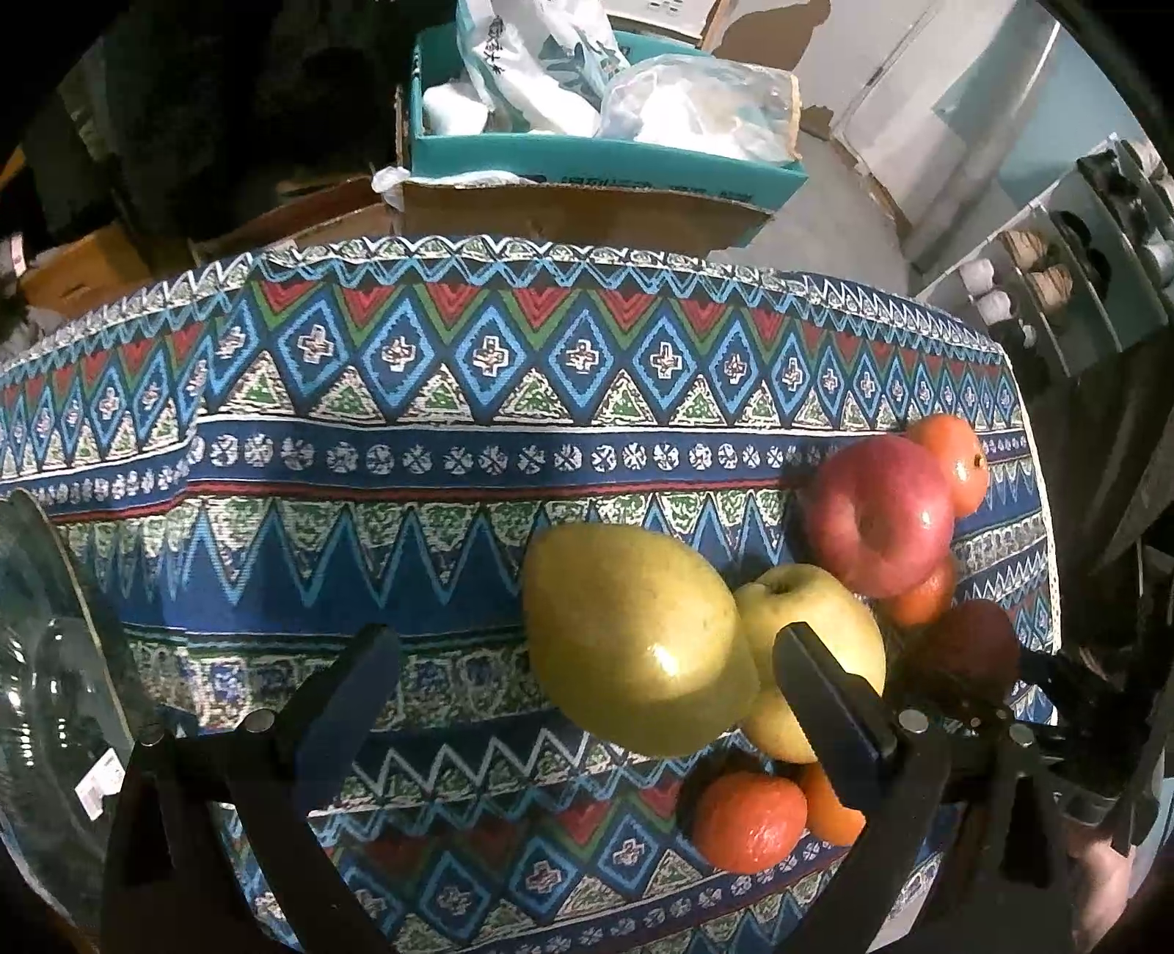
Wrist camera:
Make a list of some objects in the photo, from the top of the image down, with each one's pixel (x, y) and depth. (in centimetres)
1. teal cardboard box: [551, 158]; 25.9 cm
2. white plastic bag: [388, 182]; 25.1 cm
3. red apple: [879, 511]; 14.9 cm
4. yellow apple: [784, 595]; 13.9 cm
5. yellow apple: [631, 632]; 11.0 cm

